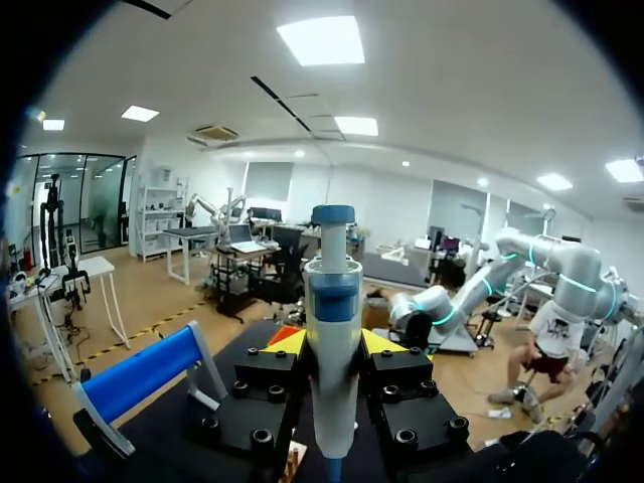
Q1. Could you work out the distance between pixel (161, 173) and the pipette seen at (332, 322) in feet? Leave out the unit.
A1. 16.2

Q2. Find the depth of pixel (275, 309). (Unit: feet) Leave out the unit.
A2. 8.2

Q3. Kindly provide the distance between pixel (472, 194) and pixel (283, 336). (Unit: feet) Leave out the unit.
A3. 18.5

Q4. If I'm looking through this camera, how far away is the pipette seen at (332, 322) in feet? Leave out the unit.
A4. 0.3

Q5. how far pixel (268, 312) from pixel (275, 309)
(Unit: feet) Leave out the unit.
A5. 0.4

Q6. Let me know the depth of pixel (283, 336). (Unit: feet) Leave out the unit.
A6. 2.2

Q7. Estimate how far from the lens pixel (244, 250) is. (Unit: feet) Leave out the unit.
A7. 6.9

